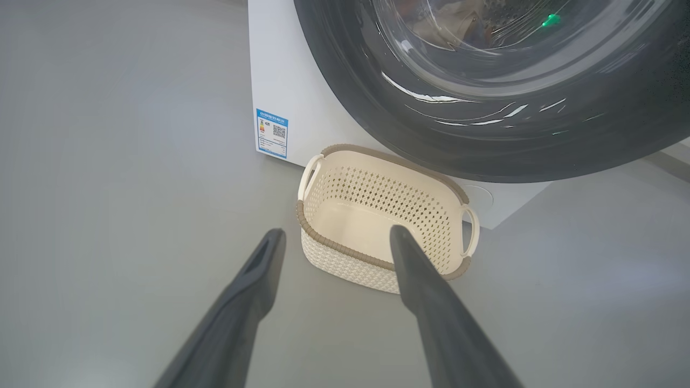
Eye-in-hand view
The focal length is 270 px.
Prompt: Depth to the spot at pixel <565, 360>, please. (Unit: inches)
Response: 17.4 inches

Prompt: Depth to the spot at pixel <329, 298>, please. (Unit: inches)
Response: 17.0 inches

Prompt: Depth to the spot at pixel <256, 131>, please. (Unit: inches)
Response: 21.2 inches

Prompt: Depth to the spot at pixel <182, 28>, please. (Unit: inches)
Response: 35.5 inches

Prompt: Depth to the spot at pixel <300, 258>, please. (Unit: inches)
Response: 18.3 inches

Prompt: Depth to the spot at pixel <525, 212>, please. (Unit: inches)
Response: 26.4 inches

